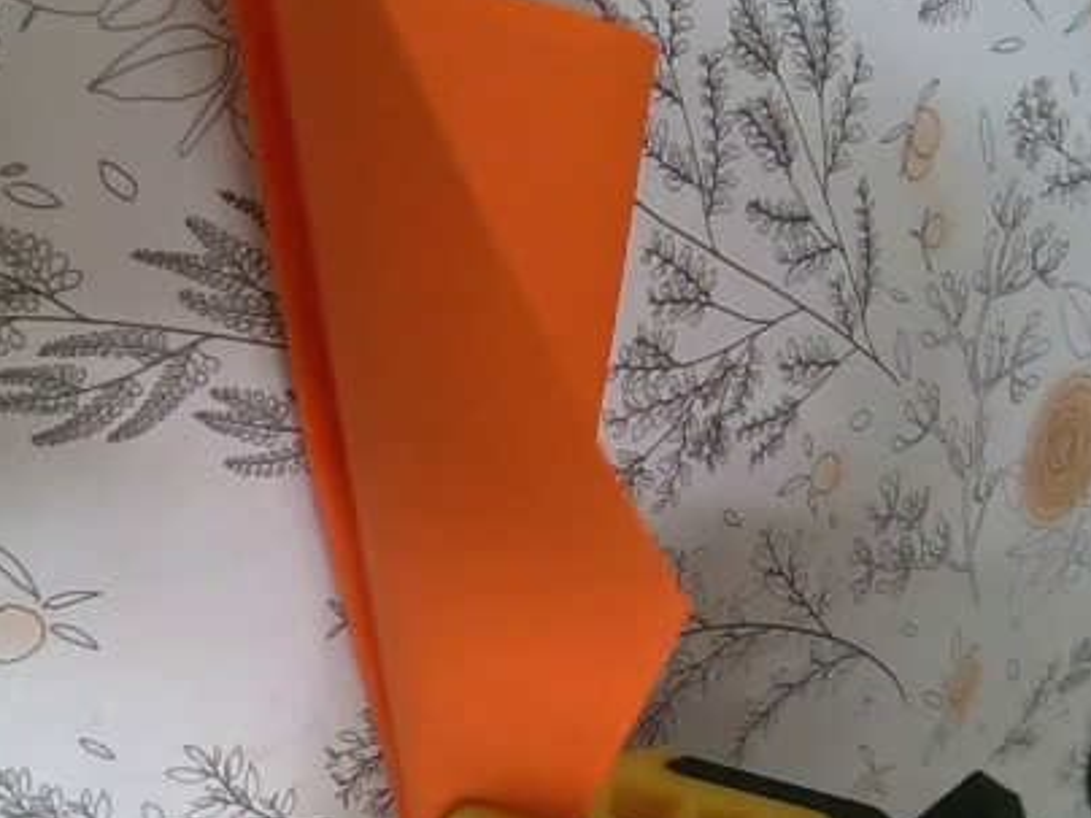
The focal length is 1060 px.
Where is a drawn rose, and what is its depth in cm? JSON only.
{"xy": [1065, 441], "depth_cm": 26.9}
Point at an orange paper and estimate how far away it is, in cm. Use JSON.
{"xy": [395, 190], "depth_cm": 12.1}
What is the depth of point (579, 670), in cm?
14.1
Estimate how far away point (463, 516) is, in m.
0.13
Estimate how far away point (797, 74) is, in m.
0.18
